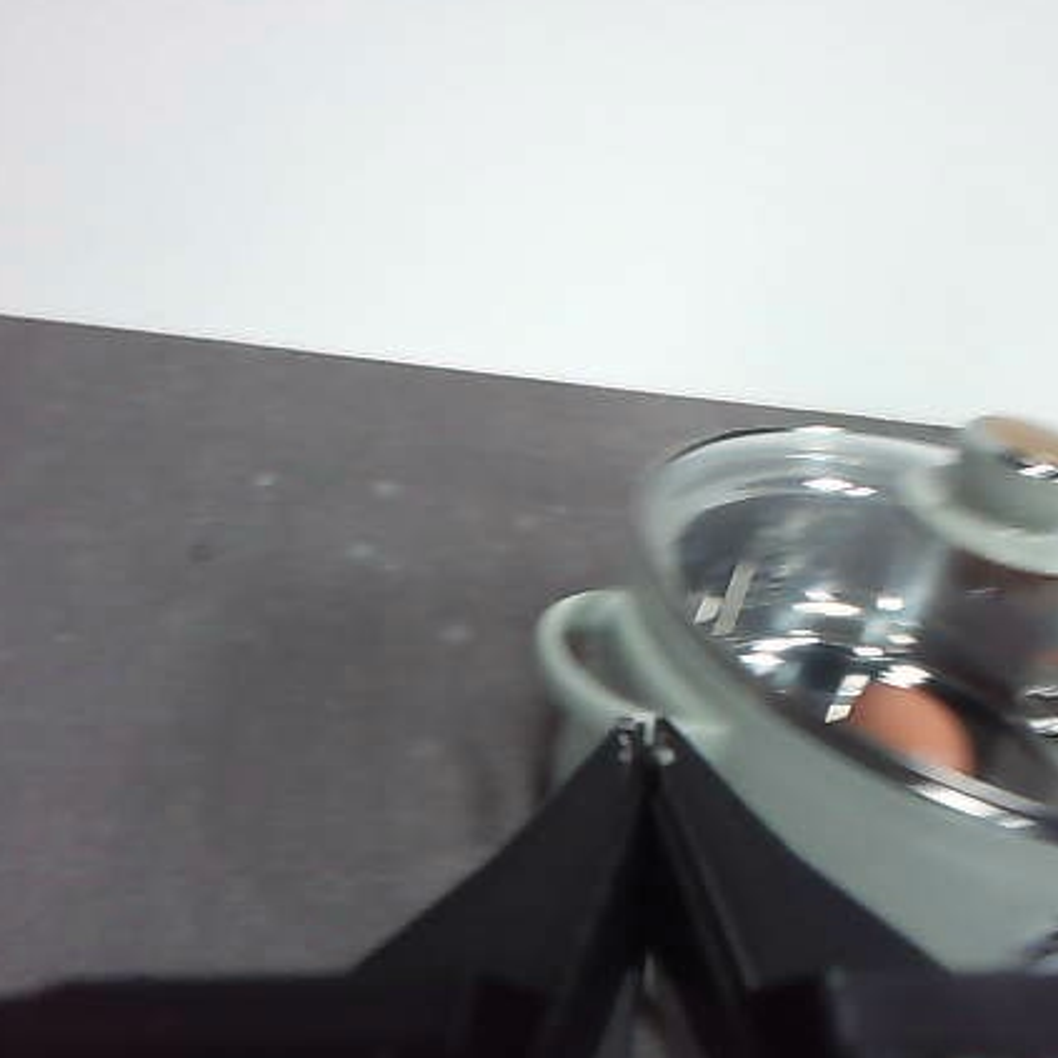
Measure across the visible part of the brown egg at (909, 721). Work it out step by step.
Real size: about 4.4 cm
Edges: (862, 698), (974, 754)
Size in pixels = sqrt((974 - 862)^2 + (754 - 698)^2) = 125 px
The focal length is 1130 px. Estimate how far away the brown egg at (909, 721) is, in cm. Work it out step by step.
Distance = focal length * real size / size in pixels = 1130 * 4.4 / 125 = 39.8 cm
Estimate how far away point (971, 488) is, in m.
0.361
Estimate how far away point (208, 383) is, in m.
0.711
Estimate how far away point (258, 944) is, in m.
0.359
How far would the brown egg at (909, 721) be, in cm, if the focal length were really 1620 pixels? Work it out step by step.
Distance = focal length * real size / size in pixels = 1620 * 4.4 / 125 = 57.0 cm
